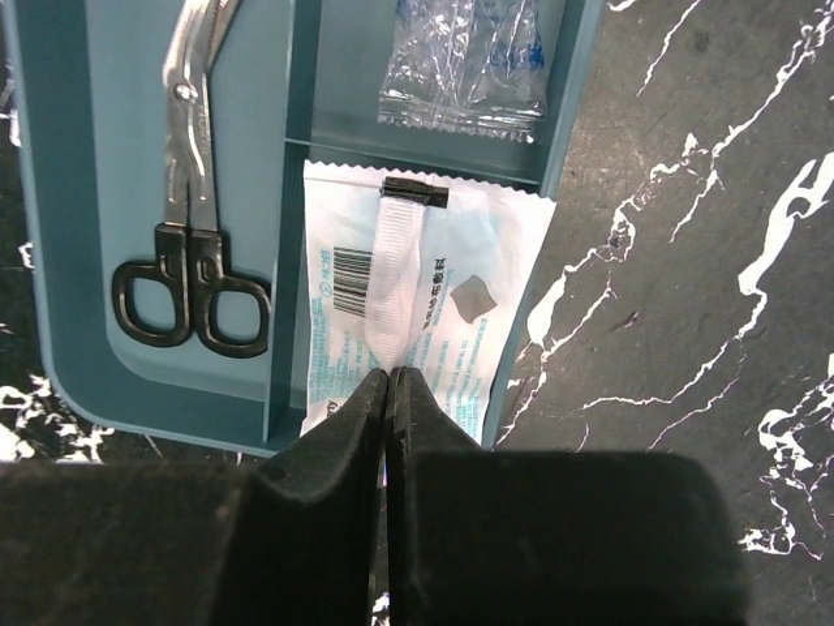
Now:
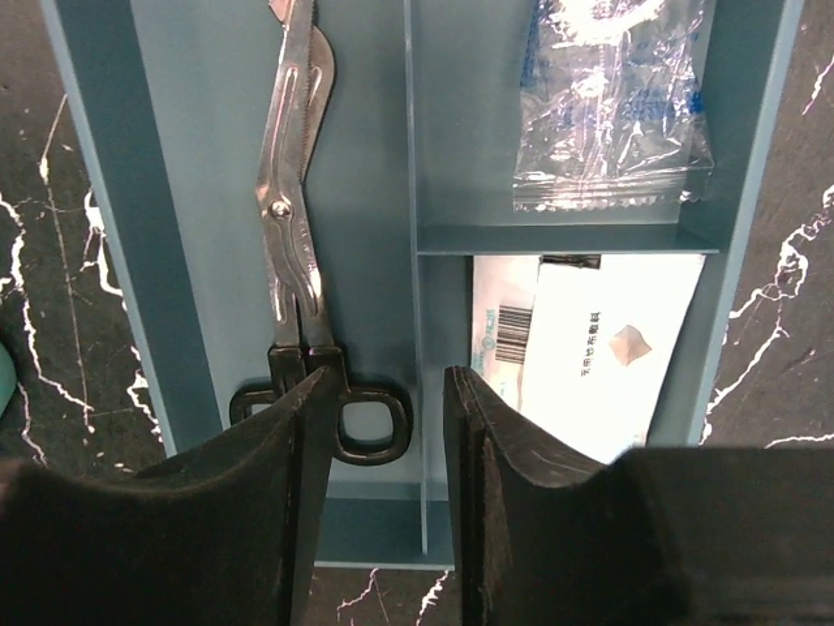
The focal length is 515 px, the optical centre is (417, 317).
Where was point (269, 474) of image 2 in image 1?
on the gripper
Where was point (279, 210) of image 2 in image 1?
[183, 94]
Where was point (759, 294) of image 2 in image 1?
[593, 253]
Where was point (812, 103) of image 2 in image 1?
[644, 88]
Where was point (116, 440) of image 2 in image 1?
[3, 298]
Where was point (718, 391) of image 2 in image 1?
[554, 341]
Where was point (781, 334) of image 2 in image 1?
[610, 295]
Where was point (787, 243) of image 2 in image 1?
[619, 209]
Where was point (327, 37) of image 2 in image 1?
out of view
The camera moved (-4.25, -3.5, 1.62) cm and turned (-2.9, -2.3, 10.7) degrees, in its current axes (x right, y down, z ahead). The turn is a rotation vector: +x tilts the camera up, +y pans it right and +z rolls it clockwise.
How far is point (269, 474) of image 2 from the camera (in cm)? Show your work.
In image 1: it moves with the camera, so can't triangulate
Depth ≈ 7.4 cm
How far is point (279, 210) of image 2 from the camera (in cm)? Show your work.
In image 1: (183, 94)
Lens distortion: small
Corrected for the turn = (183, 94) rotated by (2.9, 2.3, -10.7) degrees = (163, 113)
Parallax in x = 163 - 279 = -116 px
Pixels from centre = 163 - 417 = -254 px
Depth = (focal length × move right - pixels from centre × move ahead) / parallax = (515 × (-4.25) - (-254) × 1.62) / (-116) = (-2188.75 - (-411.48)) / (-116) = -1777.27 / (-116) = 15.3 cm
